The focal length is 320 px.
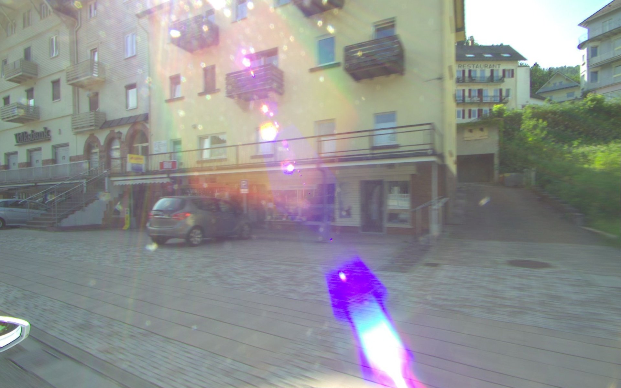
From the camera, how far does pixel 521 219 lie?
12.3 metres

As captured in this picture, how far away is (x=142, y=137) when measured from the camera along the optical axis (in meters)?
21.8

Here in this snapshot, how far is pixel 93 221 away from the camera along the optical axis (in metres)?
17.0

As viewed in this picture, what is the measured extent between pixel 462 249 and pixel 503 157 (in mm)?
20984

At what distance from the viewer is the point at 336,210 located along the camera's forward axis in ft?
46.9

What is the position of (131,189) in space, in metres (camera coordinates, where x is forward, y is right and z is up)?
(18.74, -10.57, 0.57)

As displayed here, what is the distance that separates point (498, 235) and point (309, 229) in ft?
25.7

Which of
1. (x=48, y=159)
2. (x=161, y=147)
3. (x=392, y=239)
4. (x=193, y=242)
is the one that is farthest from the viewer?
(x=48, y=159)

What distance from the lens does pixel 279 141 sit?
12824mm

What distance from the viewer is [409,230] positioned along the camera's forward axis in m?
12.9

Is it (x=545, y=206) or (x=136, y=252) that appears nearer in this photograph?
(x=136, y=252)

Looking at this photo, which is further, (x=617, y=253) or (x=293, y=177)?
(x=293, y=177)

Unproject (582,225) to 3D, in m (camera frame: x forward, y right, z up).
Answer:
(10.33, 8.85, -0.81)

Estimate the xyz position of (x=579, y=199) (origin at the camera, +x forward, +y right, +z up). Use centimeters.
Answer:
(1141, 966, 1)

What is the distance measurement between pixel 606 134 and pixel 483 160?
11.7 meters

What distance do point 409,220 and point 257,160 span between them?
314 inches

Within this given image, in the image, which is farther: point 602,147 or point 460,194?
point 602,147

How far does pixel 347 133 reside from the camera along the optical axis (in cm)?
1151

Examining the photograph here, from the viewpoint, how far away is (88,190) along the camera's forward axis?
18.6 meters

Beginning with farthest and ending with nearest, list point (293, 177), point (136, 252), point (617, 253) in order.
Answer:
point (293, 177) → point (136, 252) → point (617, 253)

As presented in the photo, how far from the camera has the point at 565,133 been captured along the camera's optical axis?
29.6 metres

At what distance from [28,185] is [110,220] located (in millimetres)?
11616

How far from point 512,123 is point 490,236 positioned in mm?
27349
